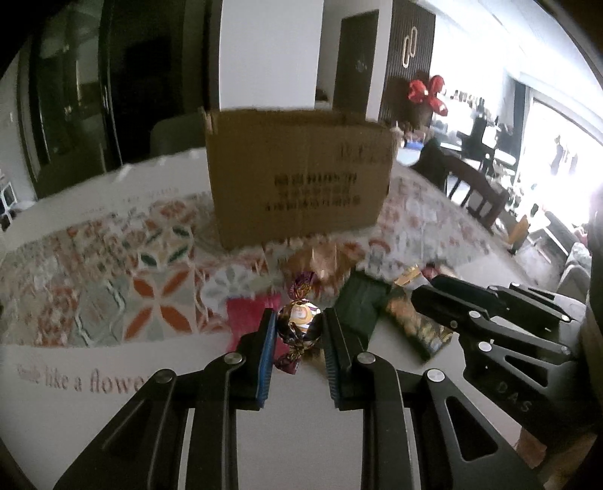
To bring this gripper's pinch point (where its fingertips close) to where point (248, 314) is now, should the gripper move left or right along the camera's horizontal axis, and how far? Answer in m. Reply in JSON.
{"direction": "left", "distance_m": 0.047}

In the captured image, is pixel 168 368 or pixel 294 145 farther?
pixel 294 145

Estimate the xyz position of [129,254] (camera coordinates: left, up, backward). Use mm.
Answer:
(244, 2, -270)

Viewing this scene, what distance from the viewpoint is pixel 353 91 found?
249.3 cm

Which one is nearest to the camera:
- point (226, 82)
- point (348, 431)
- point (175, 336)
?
point (348, 431)

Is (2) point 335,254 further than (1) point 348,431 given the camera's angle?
Yes

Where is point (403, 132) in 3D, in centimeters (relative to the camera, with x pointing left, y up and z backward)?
(-116.9, 137.8, -212.6)

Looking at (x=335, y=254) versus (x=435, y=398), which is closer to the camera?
(x=435, y=398)

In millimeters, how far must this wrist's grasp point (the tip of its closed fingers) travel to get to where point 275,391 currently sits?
89

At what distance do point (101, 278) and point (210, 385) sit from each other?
29.5 centimetres

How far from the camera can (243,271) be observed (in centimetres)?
26.5

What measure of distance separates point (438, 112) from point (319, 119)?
258.8cm

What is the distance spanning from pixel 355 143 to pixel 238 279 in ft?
0.67

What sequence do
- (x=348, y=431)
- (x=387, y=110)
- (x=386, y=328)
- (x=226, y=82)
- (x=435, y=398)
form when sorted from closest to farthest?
(x=435, y=398), (x=348, y=431), (x=386, y=328), (x=226, y=82), (x=387, y=110)

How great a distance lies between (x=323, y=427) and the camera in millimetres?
148

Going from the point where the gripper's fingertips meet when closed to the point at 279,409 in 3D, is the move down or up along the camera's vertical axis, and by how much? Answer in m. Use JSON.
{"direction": "down", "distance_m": 0.089}

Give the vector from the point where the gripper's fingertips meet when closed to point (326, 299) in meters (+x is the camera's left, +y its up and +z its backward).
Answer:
(-0.031, -0.012, -0.113)

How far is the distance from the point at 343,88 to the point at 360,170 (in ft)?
11.08

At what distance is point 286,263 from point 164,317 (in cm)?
15.4

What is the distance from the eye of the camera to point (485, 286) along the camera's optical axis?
0.879ft

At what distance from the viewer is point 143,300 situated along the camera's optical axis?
0.722 feet

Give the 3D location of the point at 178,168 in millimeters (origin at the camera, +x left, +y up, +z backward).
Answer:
(298, 218, -490)

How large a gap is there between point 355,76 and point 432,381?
3421mm

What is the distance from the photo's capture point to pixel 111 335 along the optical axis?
180 millimetres

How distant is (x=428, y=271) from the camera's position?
10.17 inches

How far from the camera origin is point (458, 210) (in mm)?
433

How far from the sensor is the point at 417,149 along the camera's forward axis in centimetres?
211.4
